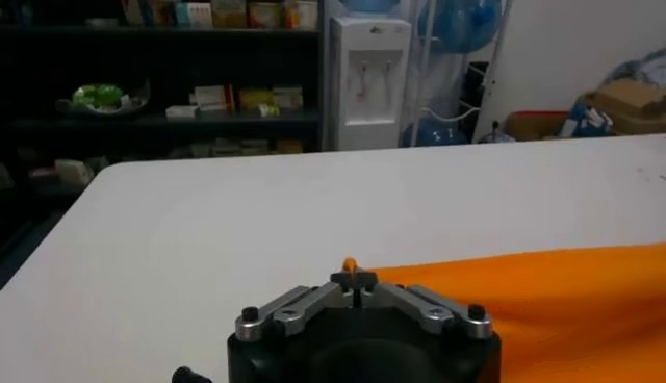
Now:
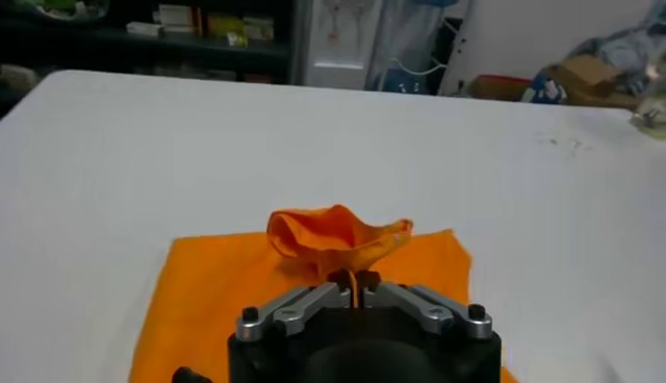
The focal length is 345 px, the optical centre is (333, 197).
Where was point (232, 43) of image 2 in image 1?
[264, 113]
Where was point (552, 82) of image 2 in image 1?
[593, 110]
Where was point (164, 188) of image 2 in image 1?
[231, 292]
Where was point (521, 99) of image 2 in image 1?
[562, 131]
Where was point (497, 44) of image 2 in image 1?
[527, 80]
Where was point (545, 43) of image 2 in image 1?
[577, 73]
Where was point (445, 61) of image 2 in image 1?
[478, 104]
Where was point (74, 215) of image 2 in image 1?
[130, 341]
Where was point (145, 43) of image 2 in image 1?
[182, 124]
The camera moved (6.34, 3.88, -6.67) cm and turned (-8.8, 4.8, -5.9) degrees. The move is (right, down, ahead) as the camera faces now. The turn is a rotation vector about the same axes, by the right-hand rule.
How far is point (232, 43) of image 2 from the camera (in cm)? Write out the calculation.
Match in image 1: (264, 113)
Lens distortion: small
Corrected for the turn = (264, 113) rotated by (8.8, -4.8, 5.9) degrees = (241, 43)
Shift in x = 241 - 232 = 9 px, too small to triangulate
Depth ≈ 153.1 cm
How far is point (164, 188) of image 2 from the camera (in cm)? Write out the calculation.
Match in image 1: (231, 292)
Lens distortion: small
Corrected for the turn = (231, 292) rotated by (8.8, -4.8, 5.9) degrees = (195, 227)
Shift in y = 227 - 188 = 39 px
Pixels from centre = 227 - 197 = 30 px
Depth = (focal length · move down - pixels from centre · move ahead) / shift = (345 · 3.88 - 30 · (-6.67)) / 39 = (1338.6 - (-200.1)) / 39 = 1538.7 / 39 = 39.5 cm
